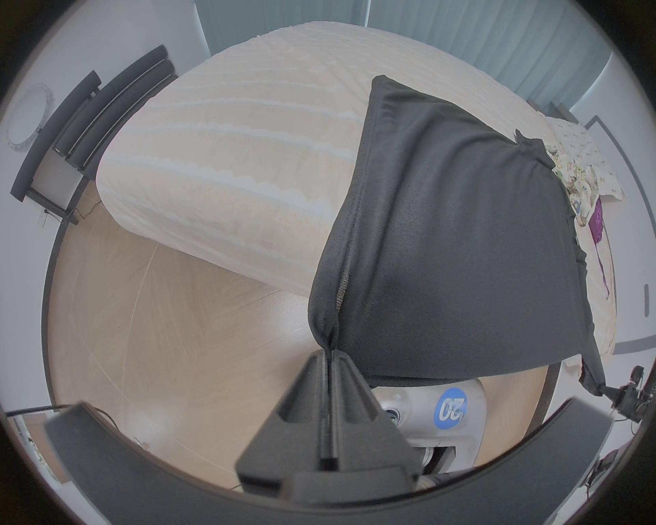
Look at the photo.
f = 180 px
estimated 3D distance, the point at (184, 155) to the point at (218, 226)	119 mm
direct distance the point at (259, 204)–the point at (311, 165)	68 mm
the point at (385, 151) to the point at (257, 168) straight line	137 mm
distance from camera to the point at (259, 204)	166 mm
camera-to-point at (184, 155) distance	173 mm
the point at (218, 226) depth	186 mm
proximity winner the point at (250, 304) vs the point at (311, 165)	The point at (311, 165)
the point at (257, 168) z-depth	169 mm
